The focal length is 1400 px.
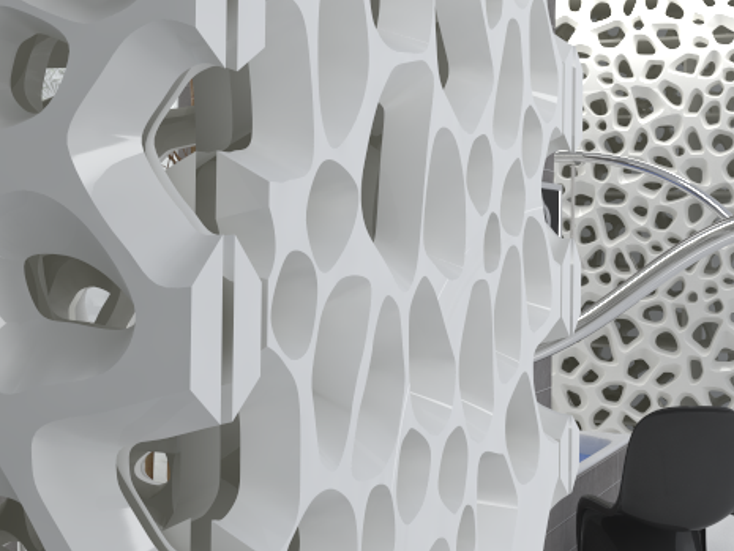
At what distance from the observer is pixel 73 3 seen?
3.63 feet

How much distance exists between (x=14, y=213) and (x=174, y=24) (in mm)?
210

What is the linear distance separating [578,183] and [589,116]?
0.43 metres

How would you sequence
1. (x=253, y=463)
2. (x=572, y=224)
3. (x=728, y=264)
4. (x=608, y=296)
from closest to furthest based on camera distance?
(x=253, y=463) → (x=608, y=296) → (x=572, y=224) → (x=728, y=264)

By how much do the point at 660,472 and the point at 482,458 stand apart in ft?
10.5

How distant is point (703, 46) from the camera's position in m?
9.14

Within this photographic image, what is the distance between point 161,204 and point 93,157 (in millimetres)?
65

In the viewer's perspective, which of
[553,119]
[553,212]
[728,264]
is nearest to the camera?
[553,119]

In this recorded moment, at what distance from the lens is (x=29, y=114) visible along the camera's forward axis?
1150 millimetres

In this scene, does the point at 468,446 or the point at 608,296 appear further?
the point at 608,296

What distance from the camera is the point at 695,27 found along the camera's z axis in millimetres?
8570

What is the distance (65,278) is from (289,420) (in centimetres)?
131

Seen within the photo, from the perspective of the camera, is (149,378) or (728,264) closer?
(149,378)

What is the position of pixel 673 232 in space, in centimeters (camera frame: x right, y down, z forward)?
(185, -26, 864)

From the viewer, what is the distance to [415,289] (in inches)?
59.2

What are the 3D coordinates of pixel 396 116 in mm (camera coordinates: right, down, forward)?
(33, -176, 1543)

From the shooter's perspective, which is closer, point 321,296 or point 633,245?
point 321,296

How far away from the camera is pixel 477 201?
1749mm

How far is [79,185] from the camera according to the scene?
3.54ft

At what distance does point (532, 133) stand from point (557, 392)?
7073mm

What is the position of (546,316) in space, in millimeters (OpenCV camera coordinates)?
(255, 58, 2026)

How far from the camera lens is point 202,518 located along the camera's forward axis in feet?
4.20

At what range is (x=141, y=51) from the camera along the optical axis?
107 centimetres
